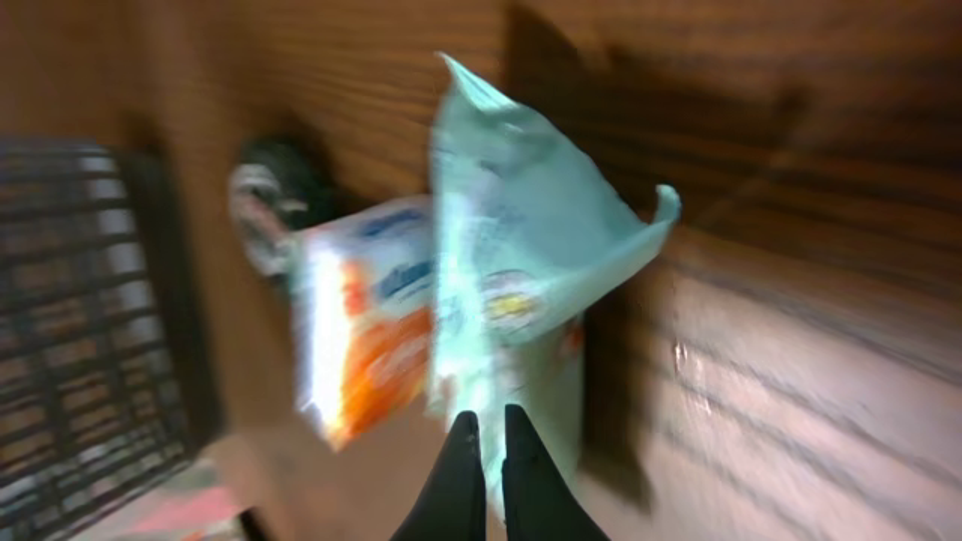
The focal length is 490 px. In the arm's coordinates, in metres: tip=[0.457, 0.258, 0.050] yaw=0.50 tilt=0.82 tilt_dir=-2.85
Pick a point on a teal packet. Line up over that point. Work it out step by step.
Teal packet: at (543, 241)
Where the gripper would land: (629, 357)
Error right in the picture: about -0.003 m
Error up in the picture: about 0.038 m
Picture right, in the arm's axes = (cos(yaw), sin(yaw)) = (cos(0.50), sin(0.50)) = (0.878, 0.479)
Picture up, in the arm's axes = (-sin(yaw), cos(yaw)) = (-0.479, 0.878)
Move = error right * picture right + error up * picture up = -0.003 * (0.878, 0.479) + 0.038 * (-0.479, 0.878) = (-0.021, 0.032) m
Target = tip + move = (0.457, 0.258) + (-0.021, 0.032) = (0.436, 0.290) m
Length of the move = sqrt((-0.021)^2 + 0.032^2) = 0.038 m
Lined up to begin with (within 0.02 m)? 0.038 >= 0.02, so no
